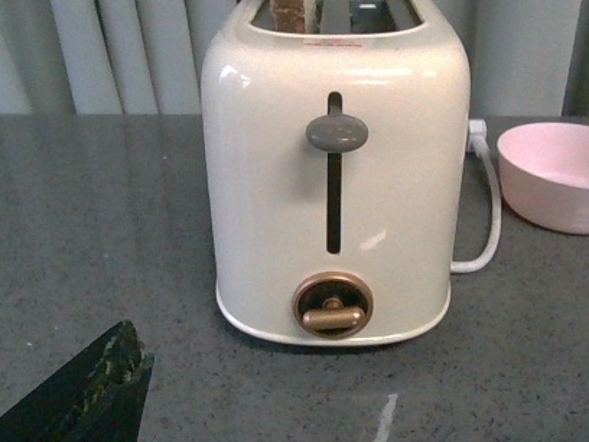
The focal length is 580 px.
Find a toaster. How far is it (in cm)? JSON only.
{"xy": [338, 123], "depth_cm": 21.9}
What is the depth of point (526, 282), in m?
0.364
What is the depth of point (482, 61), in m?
0.609
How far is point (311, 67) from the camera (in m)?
0.231
